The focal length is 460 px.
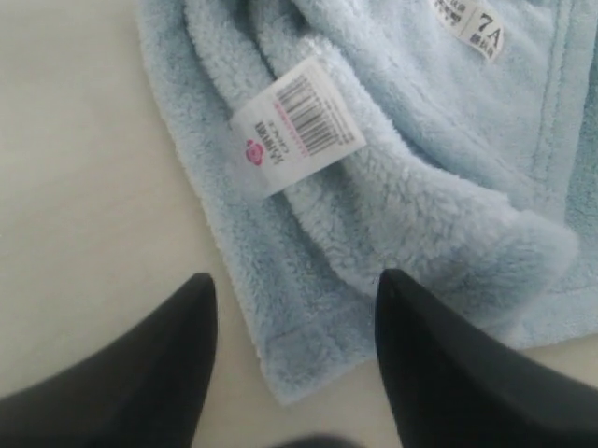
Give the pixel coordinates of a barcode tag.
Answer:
(297, 127)

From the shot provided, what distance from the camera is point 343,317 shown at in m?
0.151

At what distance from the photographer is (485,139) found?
0.628 feet

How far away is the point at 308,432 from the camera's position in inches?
5.55

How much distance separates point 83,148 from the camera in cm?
13.3

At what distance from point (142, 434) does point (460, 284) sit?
0.097 metres

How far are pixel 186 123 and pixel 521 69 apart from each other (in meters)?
0.158

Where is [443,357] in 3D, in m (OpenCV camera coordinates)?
(0.024, 0.026, 0.077)

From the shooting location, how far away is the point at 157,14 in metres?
0.150

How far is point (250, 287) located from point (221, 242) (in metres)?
0.017

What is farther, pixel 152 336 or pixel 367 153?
pixel 367 153

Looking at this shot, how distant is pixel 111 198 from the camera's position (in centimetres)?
13.3

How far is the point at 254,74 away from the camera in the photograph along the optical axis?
157mm

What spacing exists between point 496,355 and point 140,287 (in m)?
0.094

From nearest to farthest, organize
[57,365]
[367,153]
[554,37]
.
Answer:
[57,365], [367,153], [554,37]

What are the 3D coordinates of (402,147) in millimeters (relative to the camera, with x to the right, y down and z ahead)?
(32, -17, 140)

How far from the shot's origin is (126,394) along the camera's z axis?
0.205ft

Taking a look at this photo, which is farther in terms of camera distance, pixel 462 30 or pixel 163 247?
pixel 462 30
